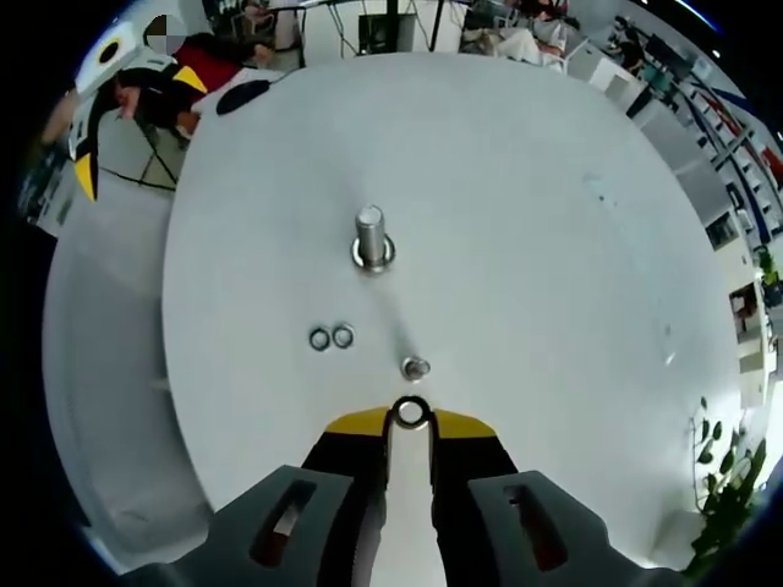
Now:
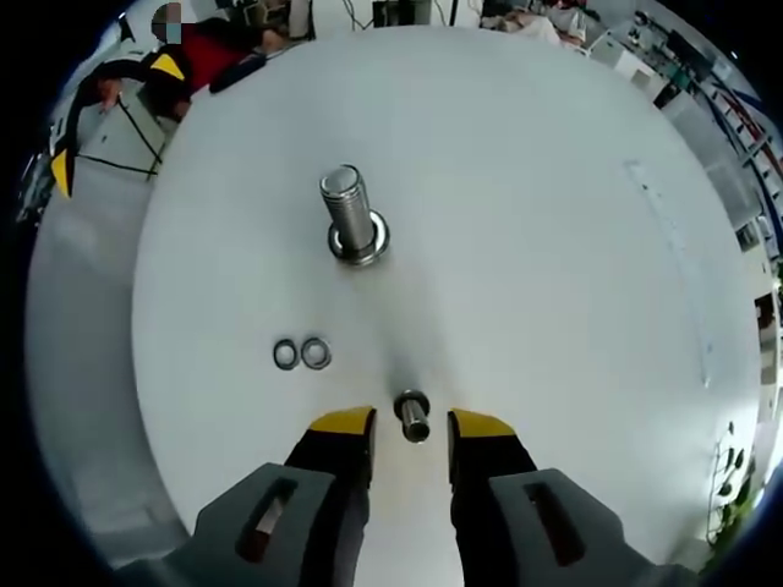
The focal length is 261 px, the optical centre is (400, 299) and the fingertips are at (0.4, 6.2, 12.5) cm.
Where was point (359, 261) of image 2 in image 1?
[373, 269]
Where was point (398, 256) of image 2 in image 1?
[402, 266]
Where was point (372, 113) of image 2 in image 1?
[373, 141]
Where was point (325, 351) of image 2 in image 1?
[351, 335]
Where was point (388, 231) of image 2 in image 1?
[393, 248]
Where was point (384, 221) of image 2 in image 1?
[390, 240]
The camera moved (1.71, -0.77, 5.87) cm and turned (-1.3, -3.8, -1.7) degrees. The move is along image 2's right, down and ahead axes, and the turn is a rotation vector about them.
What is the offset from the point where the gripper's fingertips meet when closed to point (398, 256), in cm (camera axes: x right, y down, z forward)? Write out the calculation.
Match in image 1: (402, 266)
Lens distortion: small
With the camera's turn undone = (402, 266) rotated by (1.3, 3.8, 1.7) degrees = (420, 260)
Shift in x = 420 - 398 = 22 px
Pixels from centre = 420 - 400 = 20 px
Depth = (focal length * move right - pixels from centre * move ahead) / shift = (261 * 1.71 - 20 * 5.87) / 22 = (446.31 - 117.4) / 22 = 328.91 / 22 = 15.0 cm
Right of the camera = (x - centre x) * depth / focal length = (398 - 400) * 15.0 / 261 = -0.1 cm
Down from the camera = (y - centre y) * depth / focal length = (256 - 299) * 15.0 / 261 = -2.5 cm
Offset = (right, down, depth) - fingertips = (-0.1, -2.5, 15.0) - (0.4, 6.2, 12.5) = (-0.5, -8.7, 2.5) cm
Between the fingers? no
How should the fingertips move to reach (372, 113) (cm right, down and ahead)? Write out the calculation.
Match in image 1: (373, 141)
Lens distortion: too large to triangulate
Depth by eye ≈ 19.7 cm
Right of the camera ≈ -2.7 cm
Down from the camera ≈ -17.4 cm
Offset = (right, down, depth) - fingertips = (-2.7, -17.4, 19.7) - (0.4, 6.2, 12.5) = (-3.1, -23.6, 7.2) cm
Between the fingers? no
